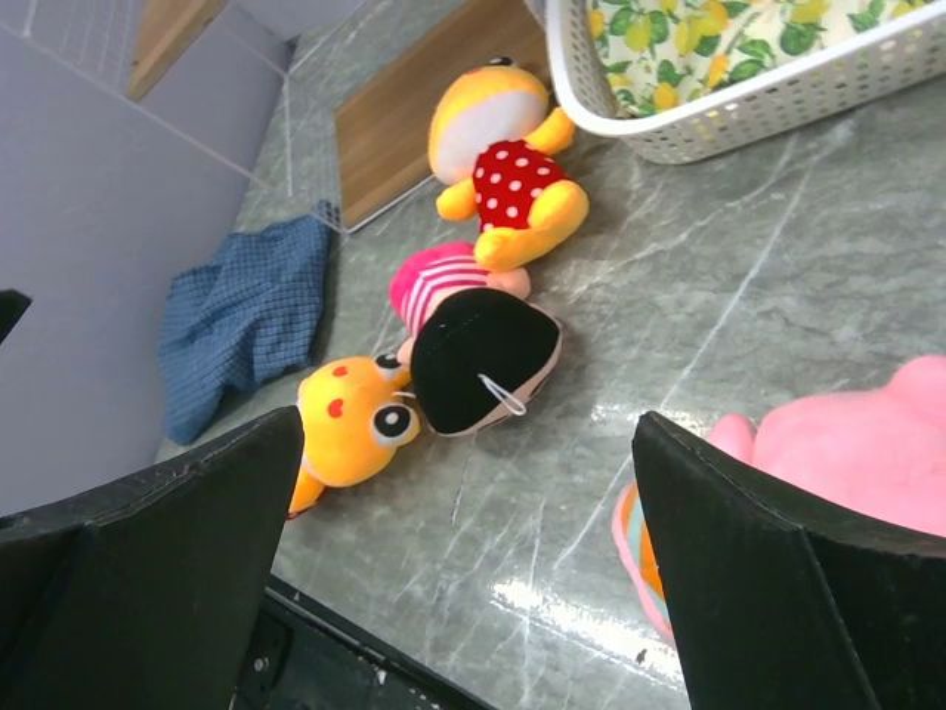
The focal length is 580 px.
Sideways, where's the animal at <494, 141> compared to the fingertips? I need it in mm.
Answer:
right: 11
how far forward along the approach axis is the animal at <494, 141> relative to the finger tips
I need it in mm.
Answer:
352
